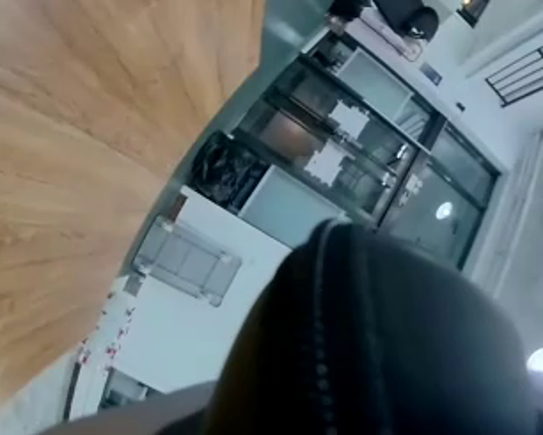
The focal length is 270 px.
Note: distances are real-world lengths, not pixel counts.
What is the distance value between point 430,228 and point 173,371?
3.935 m

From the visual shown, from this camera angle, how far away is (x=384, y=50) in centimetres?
340.0

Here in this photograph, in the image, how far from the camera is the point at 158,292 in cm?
295.6

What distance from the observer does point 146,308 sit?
2.922 m

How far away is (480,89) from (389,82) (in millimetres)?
1639

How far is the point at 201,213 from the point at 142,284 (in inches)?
38.49

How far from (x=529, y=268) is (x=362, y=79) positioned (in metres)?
3.914

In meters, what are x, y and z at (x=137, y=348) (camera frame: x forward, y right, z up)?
(2.865, -1.545, -1.364)

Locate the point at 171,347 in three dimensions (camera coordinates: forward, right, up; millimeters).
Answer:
(2900, -1167, -1364)

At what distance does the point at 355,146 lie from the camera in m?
3.594

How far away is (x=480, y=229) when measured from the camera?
136.34 inches

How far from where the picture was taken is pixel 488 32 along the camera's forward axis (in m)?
2.833

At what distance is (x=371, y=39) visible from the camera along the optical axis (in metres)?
3.401

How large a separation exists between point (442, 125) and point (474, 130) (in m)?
0.565

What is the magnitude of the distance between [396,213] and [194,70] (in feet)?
11.452

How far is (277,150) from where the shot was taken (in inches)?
139.50

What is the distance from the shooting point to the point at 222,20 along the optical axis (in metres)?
0.509

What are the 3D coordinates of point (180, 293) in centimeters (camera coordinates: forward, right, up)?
(297.5, -101.0, -79.3)
